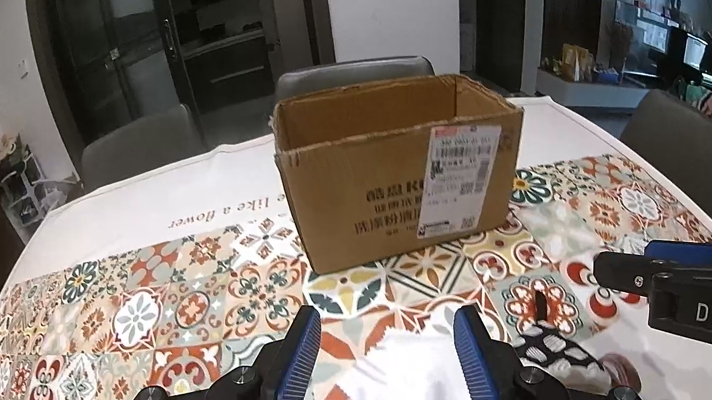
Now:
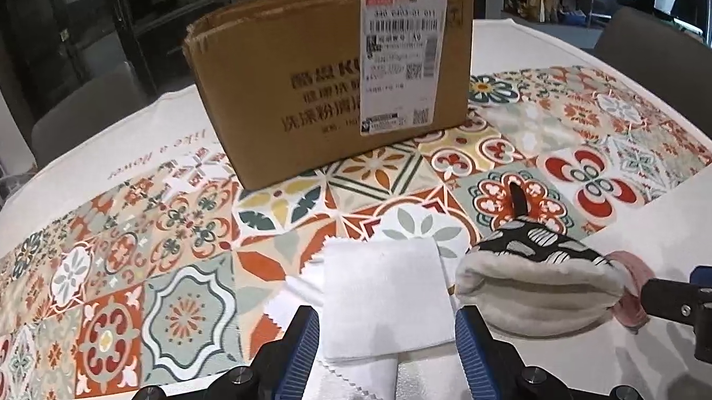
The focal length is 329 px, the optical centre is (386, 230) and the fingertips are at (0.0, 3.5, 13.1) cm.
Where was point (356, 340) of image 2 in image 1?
out of view
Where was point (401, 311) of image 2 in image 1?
[445, 392]
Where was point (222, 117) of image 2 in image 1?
[305, 220]
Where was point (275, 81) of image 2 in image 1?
[353, 195]
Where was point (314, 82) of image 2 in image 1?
[385, 197]
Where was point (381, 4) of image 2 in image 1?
[447, 135]
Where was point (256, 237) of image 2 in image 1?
[327, 319]
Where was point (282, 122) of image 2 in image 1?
[355, 227]
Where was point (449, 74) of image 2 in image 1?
[495, 189]
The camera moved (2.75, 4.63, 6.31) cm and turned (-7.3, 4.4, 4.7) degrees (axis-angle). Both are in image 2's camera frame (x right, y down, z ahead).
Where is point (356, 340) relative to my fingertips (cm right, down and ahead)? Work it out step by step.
In image 1: out of view, so can't triangulate
Estimated depth ≈ 17.8 cm
Right of the camera ≈ -1.7 cm
Down from the camera ≈ 6.2 cm
Offset = (right, down, depth) - fingertips = (-1.7, 6.2, 17.8) - (0.0, 3.5, 13.1) = (-1.7, 2.7, 4.7) cm
Between the fingers? no
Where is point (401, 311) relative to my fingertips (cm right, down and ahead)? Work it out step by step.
In image 1: (445, 392)
Lens distortion: too large to triangulate
Estimated depth ≈ 18.8 cm
Right of the camera ≈ 0.9 cm
Down from the camera ≈ 4.8 cm
Offset = (right, down, depth) - fingertips = (0.9, 4.8, 18.8) - (0.0, 3.5, 13.1) = (0.9, 1.3, 5.7) cm
Between the fingers? no
